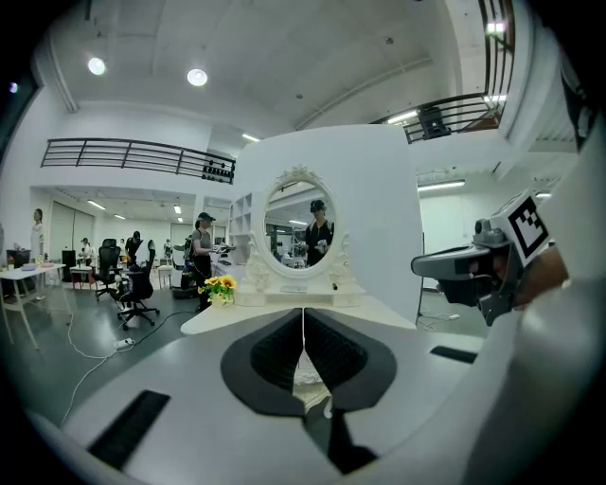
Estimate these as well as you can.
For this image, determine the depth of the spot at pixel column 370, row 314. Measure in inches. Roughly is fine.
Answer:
It's roughly 24 in from the lens.
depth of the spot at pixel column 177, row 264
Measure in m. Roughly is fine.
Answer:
Looks like 2.20 m.
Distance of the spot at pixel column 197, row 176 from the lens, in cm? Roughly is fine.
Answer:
Estimated at 308 cm.
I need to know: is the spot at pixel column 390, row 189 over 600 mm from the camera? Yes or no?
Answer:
Yes
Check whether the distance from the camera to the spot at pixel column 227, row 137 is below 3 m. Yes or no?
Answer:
No
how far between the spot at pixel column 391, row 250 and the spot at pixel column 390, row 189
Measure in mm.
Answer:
approx 449 mm
